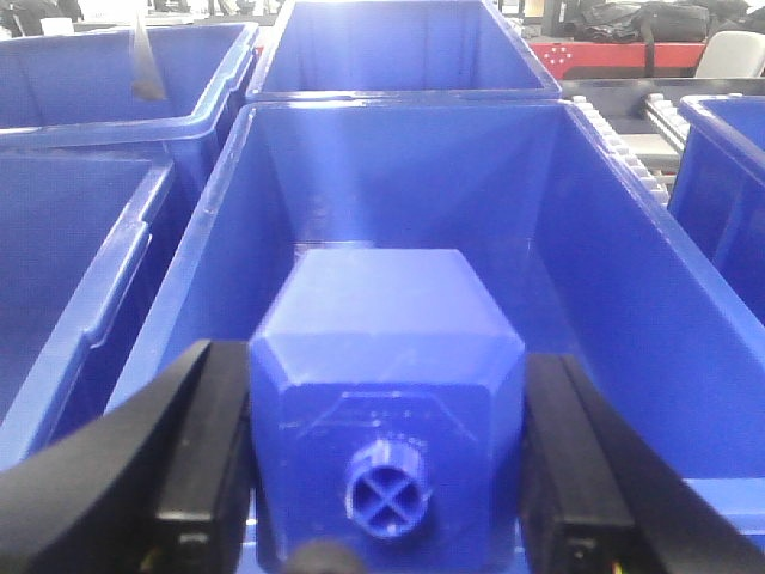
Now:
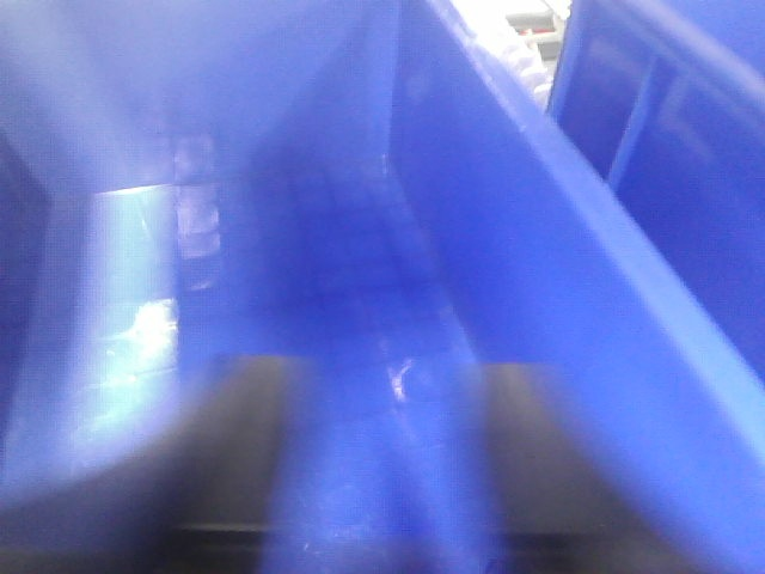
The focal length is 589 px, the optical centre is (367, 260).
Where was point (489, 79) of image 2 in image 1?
[619, 179]
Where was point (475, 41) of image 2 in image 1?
[612, 156]
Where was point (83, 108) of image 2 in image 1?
[333, 182]
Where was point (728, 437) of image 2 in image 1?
[752, 372]
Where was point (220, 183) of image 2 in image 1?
[408, 243]
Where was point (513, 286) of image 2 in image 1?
[627, 314]
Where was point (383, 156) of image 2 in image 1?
[529, 237]
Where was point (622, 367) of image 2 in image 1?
[695, 349]
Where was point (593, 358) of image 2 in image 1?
[678, 348]
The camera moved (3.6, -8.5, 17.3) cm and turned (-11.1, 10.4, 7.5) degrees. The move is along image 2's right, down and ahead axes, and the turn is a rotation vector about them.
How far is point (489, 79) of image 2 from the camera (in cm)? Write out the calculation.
Match in image 1: (619, 179)
Lens distortion: small
Without the rotation = (619, 179) rotated by (11.1, -10.4, -7.5) degrees = (490, 41)
Shift in y = 41 − 79 = -38 px
Pixels from centre = 41 − 260 = -219 px
Depth = (focal length × move down − pixels from centre × move ahead) ÷ shift = (589 × (-8.5) − (-219) × 17.3) ÷ (-38) = (-5006.5 − (-3788.7)) ÷ (-38) = -1217.8 ÷ (-38) = 32.0 cm
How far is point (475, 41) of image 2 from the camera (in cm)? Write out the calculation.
Match in image 1: (612, 156)
Lens distortion: small
Without the rotation = (612, 156) rotated by (11.1, -10.4, -7.5) degrees = (482, 17)
Shift in y = 17 − 41 = -24 px
Pixels from centre = 17 − 260 = -243 px
Depth = (focal length × move down − pixels from centre × move ahead) ÷ shift = (589 × (-8.5) − (-243) × 17.3) ÷ (-24) = (-5006.5 − (-4203.9)) ÷ (-24) = -802.6 ÷ (-24) = 33.4 cm
